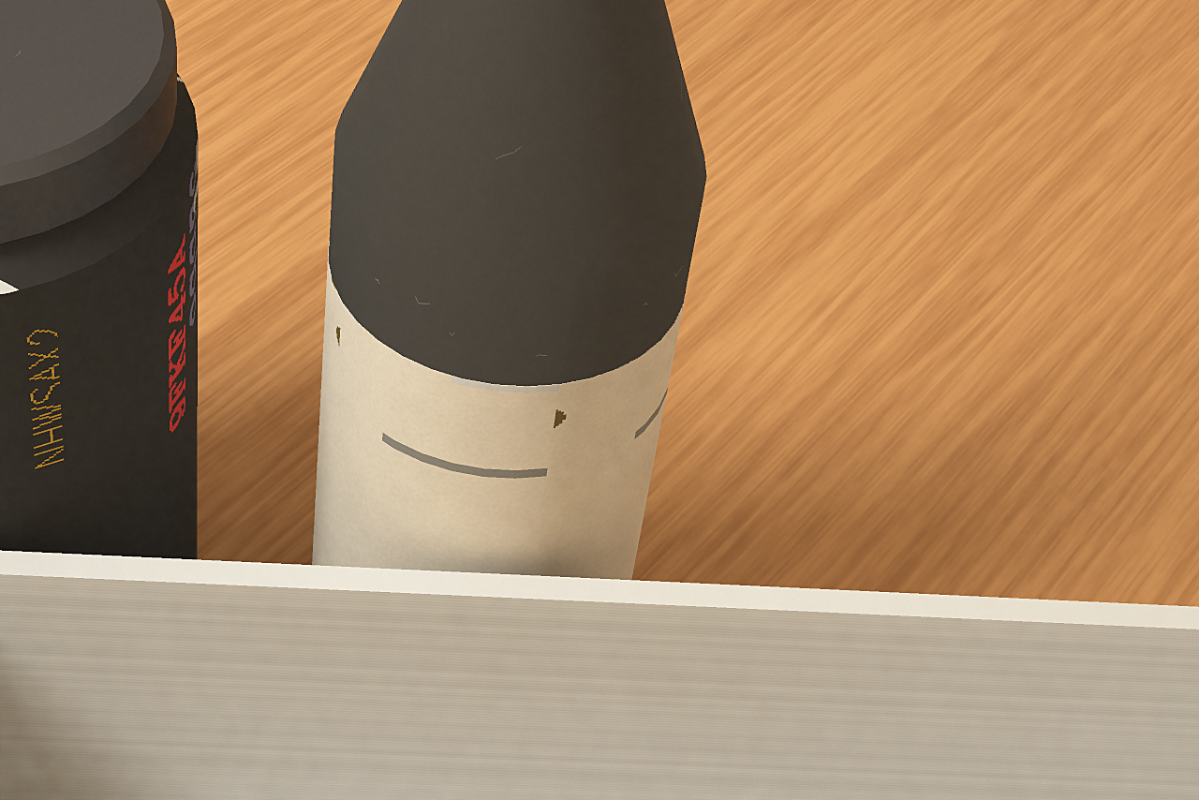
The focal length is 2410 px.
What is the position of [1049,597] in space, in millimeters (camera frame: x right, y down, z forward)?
(97, 43, 520)

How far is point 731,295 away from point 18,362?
238mm

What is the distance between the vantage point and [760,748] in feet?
1.42

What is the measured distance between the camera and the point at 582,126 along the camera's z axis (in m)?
0.36

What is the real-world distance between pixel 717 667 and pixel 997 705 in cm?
5.2

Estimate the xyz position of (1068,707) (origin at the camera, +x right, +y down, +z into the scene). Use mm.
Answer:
(83, 55, 429)

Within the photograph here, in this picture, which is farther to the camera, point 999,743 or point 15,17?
point 999,743

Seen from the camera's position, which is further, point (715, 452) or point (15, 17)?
point (715, 452)

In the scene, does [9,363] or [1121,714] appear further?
[1121,714]

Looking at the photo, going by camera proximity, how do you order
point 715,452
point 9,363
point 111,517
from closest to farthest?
point 9,363 → point 111,517 → point 715,452

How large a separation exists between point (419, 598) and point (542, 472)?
30 mm

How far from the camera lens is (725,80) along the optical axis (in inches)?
25.31

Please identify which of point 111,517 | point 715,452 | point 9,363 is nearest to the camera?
point 9,363

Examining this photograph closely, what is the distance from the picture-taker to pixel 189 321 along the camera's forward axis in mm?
414

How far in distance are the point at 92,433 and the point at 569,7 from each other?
0.11 m

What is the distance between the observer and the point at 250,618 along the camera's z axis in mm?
403

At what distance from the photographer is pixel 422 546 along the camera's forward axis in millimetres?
409

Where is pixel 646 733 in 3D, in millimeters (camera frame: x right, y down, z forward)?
(8, 59, 429)

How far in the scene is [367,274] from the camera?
37.9cm

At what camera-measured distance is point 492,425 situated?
0.39 m

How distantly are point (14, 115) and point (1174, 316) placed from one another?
0.33 metres

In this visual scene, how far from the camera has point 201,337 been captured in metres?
0.55

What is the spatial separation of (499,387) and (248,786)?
0.333 feet
